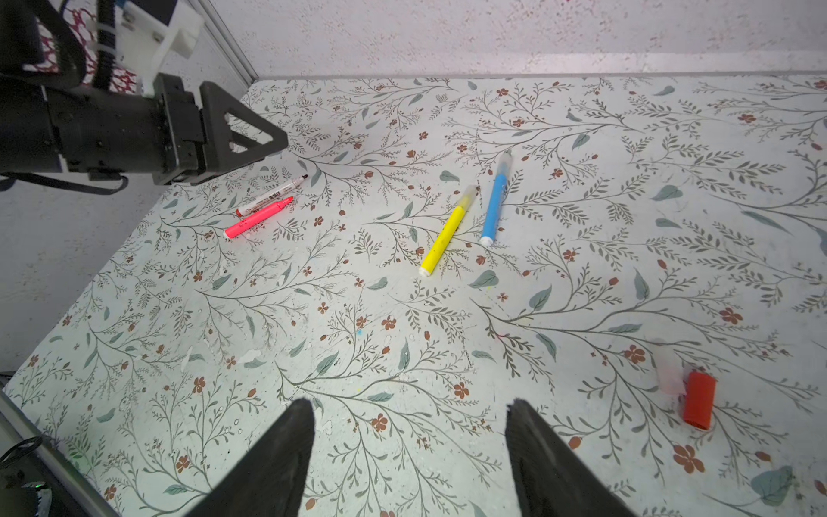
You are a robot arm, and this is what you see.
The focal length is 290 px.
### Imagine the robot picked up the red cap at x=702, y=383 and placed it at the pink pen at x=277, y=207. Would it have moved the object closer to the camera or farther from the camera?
Farther

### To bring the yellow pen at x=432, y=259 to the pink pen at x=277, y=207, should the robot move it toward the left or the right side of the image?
Left

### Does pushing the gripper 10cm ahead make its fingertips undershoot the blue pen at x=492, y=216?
Yep

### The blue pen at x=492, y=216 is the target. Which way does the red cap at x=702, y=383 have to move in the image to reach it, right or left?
Left

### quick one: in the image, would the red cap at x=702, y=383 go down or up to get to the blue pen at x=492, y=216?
Up

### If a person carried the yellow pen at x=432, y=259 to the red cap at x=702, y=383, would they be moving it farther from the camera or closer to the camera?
Closer

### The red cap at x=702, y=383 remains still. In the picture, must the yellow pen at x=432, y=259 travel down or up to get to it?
Down

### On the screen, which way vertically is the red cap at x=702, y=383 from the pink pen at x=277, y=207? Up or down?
Down

